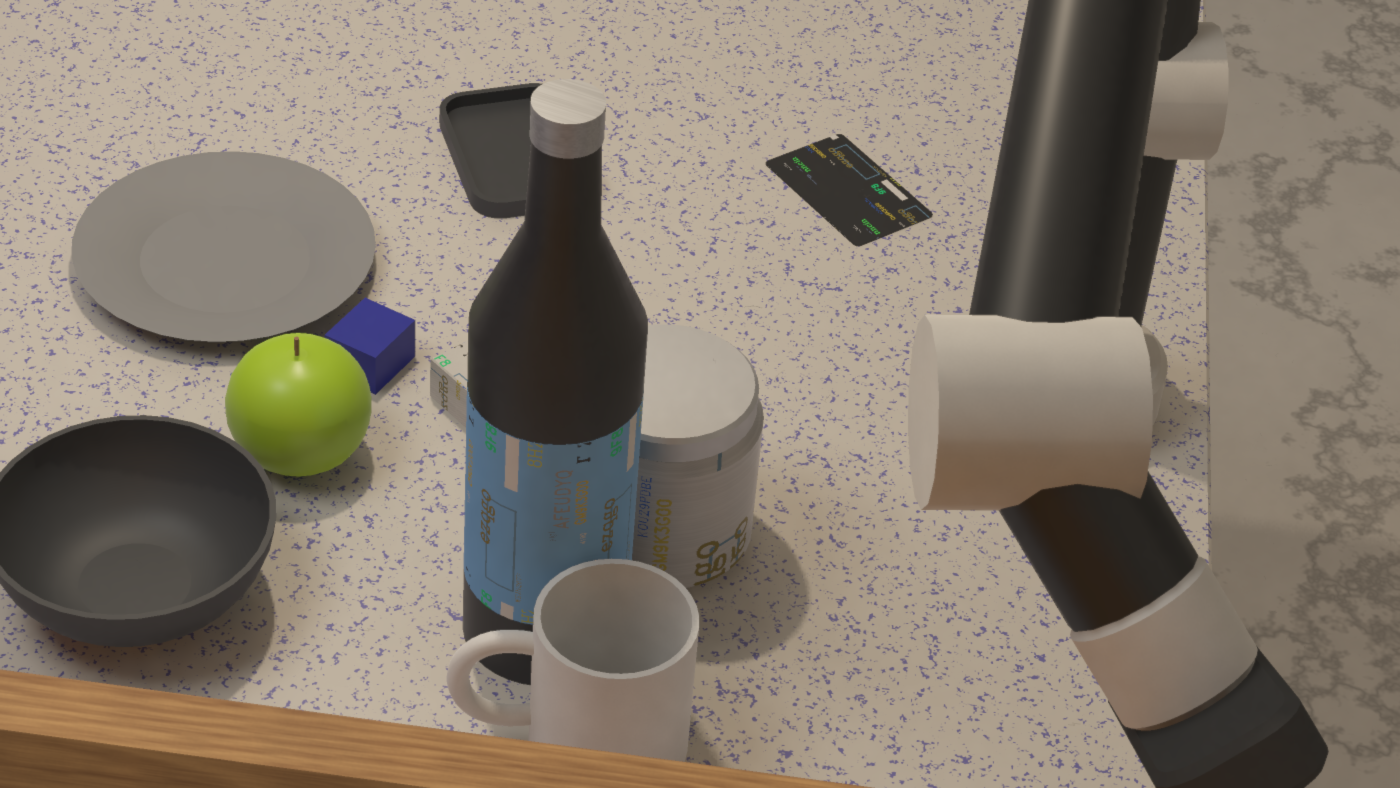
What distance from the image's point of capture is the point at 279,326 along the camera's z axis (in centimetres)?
151.7

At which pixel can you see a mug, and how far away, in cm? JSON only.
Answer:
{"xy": [605, 637], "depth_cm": 134.4}

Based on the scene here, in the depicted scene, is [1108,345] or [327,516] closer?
[1108,345]

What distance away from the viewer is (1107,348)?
970 mm

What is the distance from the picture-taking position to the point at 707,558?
1.40m

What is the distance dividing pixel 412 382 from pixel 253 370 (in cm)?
11.2

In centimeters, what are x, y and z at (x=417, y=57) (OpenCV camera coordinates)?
(-16.2, -19.2, 171.9)

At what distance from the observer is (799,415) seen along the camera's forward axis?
1513mm

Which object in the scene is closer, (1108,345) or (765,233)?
(1108,345)

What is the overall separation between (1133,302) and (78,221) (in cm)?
54.7

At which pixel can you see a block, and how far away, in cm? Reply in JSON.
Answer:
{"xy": [376, 341], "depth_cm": 149.6}

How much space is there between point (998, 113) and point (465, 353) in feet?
1.28

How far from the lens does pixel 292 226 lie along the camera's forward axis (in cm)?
159.2

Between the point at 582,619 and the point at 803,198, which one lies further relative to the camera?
the point at 803,198

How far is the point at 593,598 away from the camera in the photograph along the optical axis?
1325 mm

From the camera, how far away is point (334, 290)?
1542 millimetres

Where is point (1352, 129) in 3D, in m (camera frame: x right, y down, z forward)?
(0.621, -0.252, 2.858)

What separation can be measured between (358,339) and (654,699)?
0.31m

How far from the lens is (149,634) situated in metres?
1.33
